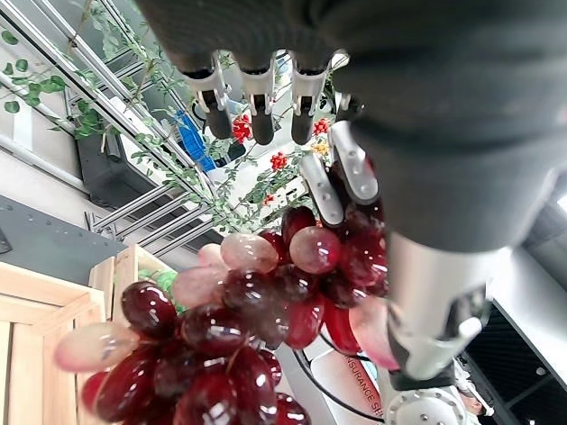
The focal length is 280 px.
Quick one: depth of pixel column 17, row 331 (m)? 0.364 meters
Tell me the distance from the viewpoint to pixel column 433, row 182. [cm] 5.9 centimeters
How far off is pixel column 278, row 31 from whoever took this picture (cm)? 7.2 centimeters
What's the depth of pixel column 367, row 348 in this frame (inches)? 5.5 inches
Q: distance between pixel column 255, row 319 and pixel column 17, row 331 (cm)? 43.6 centimeters
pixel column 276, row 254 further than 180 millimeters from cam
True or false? False
